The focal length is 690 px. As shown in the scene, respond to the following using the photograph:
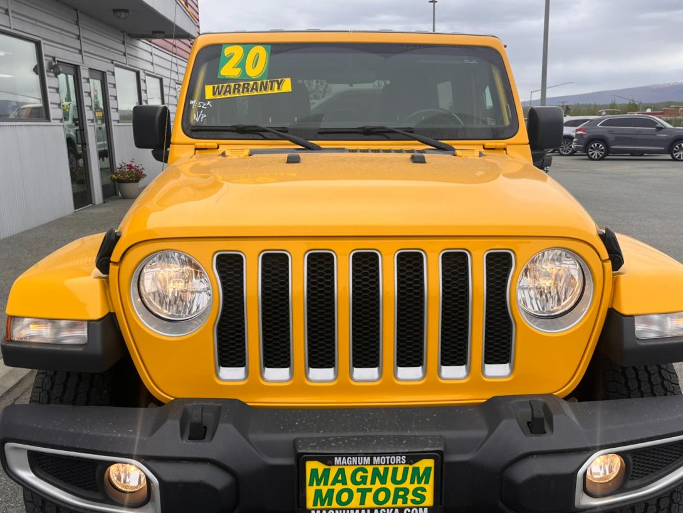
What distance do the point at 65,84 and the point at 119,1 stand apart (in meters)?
1.49

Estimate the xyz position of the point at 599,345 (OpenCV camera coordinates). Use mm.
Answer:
(779, 269, 2059)

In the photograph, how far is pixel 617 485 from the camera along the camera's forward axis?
6.12 feet

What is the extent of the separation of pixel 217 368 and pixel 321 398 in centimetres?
31

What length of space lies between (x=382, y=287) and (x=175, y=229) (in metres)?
0.58

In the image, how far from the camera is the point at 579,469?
5.76 ft

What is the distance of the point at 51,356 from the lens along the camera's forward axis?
1.94 meters

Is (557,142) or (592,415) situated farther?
(557,142)

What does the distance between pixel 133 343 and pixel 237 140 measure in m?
1.48

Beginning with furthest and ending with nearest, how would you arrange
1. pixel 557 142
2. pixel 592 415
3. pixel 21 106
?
pixel 21 106
pixel 557 142
pixel 592 415

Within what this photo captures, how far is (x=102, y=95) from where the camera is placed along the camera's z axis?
39.8 feet

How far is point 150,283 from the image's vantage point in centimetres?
192

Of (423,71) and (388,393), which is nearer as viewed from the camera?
(388,393)

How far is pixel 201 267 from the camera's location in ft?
6.21

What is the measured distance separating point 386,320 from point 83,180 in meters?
10.4

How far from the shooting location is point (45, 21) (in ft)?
31.2

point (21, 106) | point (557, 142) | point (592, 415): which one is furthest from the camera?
point (21, 106)

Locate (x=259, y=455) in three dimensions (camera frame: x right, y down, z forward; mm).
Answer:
(-208, 507, 1747)

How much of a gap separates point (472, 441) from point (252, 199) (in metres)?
0.91

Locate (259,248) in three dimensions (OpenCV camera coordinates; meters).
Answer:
(-0.22, -0.02, 1.87)

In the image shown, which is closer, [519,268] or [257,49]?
[519,268]

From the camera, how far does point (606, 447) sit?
1.77 metres

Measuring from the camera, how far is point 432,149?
3086 mm
